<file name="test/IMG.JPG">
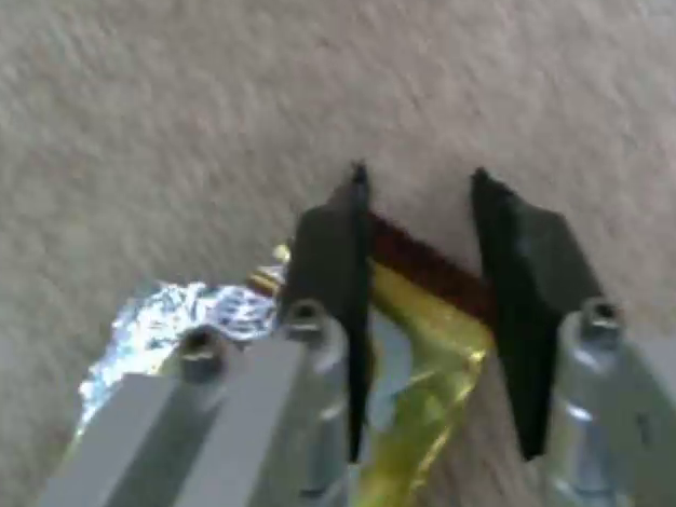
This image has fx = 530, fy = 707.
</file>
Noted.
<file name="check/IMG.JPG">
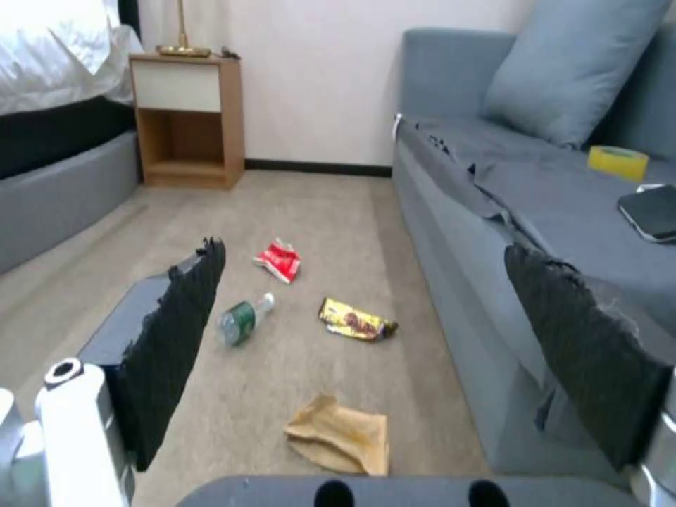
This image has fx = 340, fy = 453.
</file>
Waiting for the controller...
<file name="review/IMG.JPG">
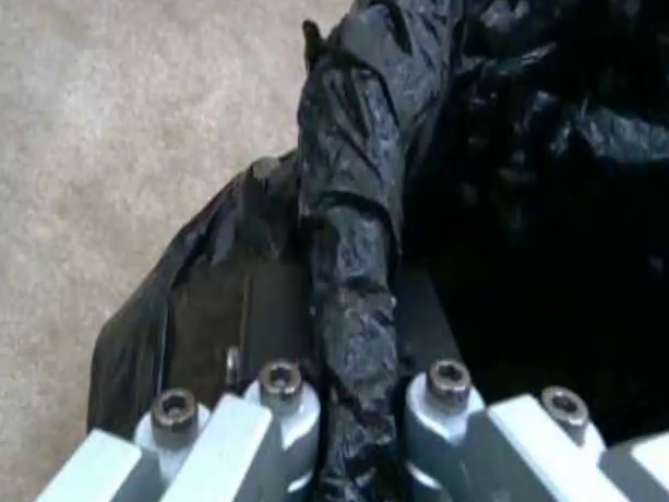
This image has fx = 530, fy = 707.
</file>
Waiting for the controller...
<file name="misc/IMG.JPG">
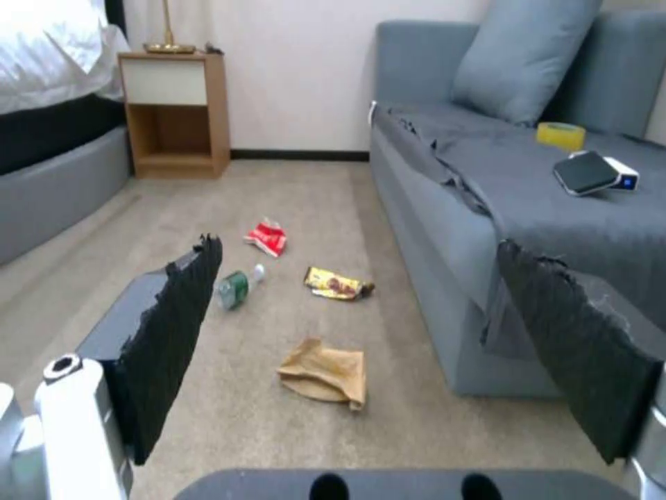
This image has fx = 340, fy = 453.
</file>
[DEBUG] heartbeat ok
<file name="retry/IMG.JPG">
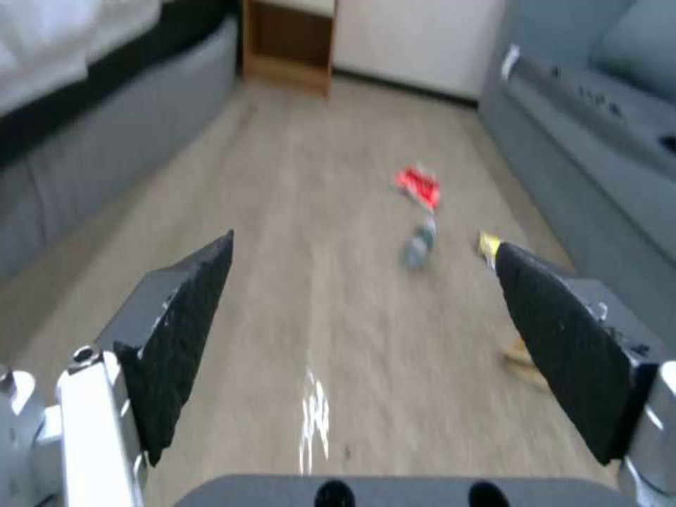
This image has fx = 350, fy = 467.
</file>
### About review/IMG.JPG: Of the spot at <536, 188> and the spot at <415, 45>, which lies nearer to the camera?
Checking the spot at <536, 188> against the spot at <415, 45>, the one with less depth is the spot at <415, 45>.

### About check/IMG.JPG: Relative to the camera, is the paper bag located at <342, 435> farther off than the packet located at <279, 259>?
no

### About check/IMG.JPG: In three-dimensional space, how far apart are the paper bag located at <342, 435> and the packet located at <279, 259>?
The Euclidean distance from the paper bag located at <342, 435> to the packet located at <279, 259> measures 22.8 inches.

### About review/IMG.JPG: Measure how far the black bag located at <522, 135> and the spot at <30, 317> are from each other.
The straight-line distance between the black bag located at <522, 135> and the spot at <30, 317> is 15.5 inches.

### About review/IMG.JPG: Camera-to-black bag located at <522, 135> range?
The black bag located at <522, 135> is at a depth of 7.6 inches.

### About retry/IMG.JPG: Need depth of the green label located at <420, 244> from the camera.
Looking through the camera, the green label located at <420, 244> is about 32.9 inches away.

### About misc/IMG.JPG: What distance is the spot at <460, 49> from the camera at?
Looking through the camera, the spot at <460, 49> is about 67.4 inches away.

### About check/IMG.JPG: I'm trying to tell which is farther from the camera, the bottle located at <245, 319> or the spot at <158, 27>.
When the bottle located at <245, 319> and the spot at <158, 27> are compared by camera distance, the farther is the spot at <158, 27>.

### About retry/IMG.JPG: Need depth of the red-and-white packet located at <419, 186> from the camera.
Relative to the camera, the red-and-white packet located at <419, 186> sits at a depth of 44.2 inches.

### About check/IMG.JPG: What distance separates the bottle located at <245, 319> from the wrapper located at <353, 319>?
Between the bottle located at <245, 319> and the wrapper located at <353, 319>, the distance is 10.6 inches.

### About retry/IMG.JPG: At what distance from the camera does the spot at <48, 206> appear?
The distance between the lens and the spot at <48, 206> is 26.6 inches.

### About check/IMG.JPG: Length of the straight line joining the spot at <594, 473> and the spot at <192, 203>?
The actual distance between the spot at <594, 473> and the spot at <192, 203> is close to 58.3 inches.

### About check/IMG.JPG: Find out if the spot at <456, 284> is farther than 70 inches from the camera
no

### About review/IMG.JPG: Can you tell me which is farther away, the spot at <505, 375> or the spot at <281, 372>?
Between the spot at <281, 372> and the spot at <505, 375>, the one that lies farther from the camera is the spot at <505, 375>.

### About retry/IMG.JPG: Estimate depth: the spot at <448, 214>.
Measured from the camera, the spot at <448, 214> is 43.0 inches away.

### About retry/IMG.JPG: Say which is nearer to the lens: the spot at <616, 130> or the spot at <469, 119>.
Measured from the camera, the closer of the spot at <616, 130> and the spot at <469, 119> is the spot at <616, 130>.

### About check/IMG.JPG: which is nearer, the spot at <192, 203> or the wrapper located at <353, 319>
Between the spot at <192, 203> and the wrapper located at <353, 319>, the one that comes first in depth is the wrapper located at <353, 319>.

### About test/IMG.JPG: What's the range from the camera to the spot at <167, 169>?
The distance between the lens and the spot at <167, 169> is 5.2 inches.

